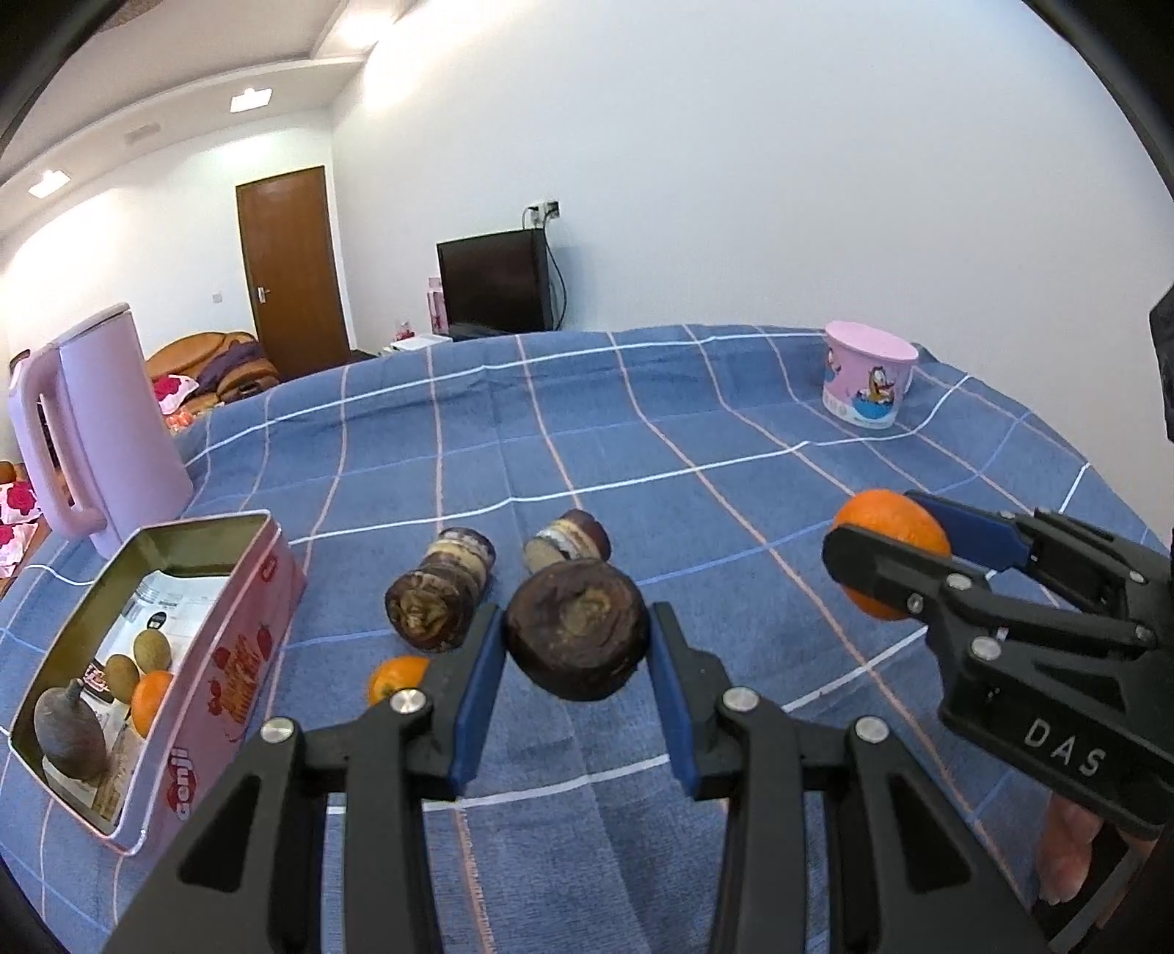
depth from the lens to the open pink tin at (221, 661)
141 millimeters

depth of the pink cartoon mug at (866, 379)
345 millimeters

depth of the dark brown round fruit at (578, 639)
106 millimeters

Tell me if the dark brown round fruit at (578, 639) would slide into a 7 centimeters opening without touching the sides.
yes

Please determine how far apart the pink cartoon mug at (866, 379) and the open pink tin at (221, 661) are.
509 millimeters

